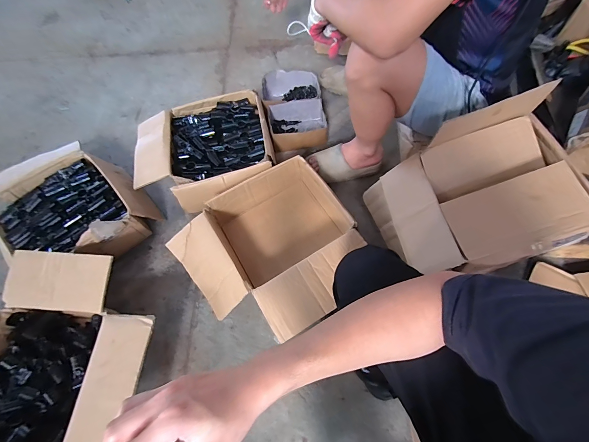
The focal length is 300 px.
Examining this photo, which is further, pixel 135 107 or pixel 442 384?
pixel 135 107

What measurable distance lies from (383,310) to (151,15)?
1876 mm

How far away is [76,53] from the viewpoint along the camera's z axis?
139.7 cm

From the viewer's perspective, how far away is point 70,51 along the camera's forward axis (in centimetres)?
141.3

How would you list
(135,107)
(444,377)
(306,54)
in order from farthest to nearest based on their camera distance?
(306,54) → (135,107) → (444,377)

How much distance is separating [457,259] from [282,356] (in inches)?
19.67

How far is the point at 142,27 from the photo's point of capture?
57.58 inches

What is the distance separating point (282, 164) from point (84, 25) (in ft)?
4.986

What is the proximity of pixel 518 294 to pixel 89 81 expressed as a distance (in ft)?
5.377

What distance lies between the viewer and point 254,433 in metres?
0.700

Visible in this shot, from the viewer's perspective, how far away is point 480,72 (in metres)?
0.675

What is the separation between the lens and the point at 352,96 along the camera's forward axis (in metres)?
0.674

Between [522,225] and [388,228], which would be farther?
[388,228]

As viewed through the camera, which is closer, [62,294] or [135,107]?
[62,294]

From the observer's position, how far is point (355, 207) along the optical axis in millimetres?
930

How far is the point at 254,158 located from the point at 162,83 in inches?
26.75

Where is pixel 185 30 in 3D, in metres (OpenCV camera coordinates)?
(-0.519, -0.904, 1.395)

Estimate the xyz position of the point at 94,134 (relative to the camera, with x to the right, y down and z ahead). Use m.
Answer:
(-0.788, -0.343, 1.166)

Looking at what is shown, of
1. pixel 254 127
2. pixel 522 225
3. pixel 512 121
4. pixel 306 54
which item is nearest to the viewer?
pixel 522 225

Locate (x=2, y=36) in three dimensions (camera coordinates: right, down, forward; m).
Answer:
(-1.506, -0.954, 1.515)

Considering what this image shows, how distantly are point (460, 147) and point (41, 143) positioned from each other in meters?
1.492

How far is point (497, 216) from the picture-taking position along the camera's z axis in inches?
25.11

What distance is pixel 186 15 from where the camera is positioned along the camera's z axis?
1.464 m
